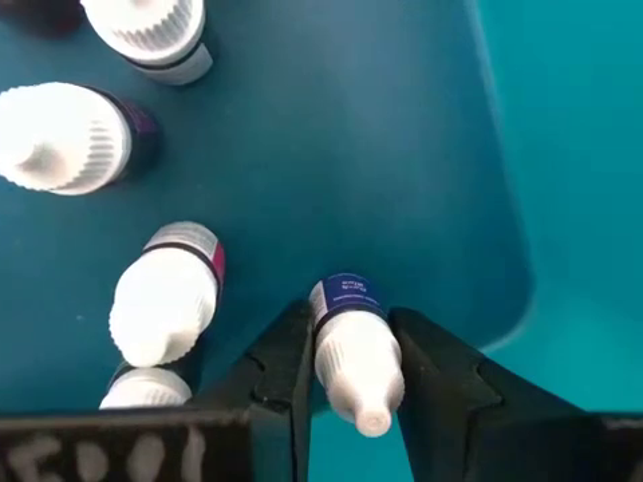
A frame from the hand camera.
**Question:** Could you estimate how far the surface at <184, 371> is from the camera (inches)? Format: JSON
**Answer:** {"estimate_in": 3.6}

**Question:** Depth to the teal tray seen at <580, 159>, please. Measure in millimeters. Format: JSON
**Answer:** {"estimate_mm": 96}

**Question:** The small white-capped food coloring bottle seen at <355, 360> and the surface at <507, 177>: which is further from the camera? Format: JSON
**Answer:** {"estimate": "surface at <507, 177>"}

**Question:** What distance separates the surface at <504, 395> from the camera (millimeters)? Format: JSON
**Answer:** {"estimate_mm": 62}

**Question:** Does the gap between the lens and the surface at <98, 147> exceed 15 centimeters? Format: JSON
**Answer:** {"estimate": false}

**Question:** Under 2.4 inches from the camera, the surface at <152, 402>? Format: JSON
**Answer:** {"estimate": false}

